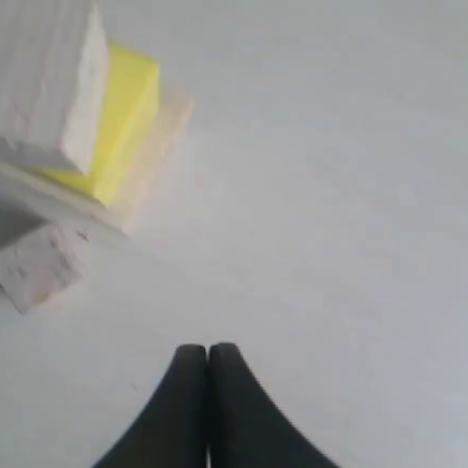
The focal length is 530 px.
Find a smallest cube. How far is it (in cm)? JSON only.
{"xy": [37, 267], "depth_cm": 29.6}
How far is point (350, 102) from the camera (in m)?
0.358
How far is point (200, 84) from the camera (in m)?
0.350
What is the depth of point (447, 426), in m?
0.354
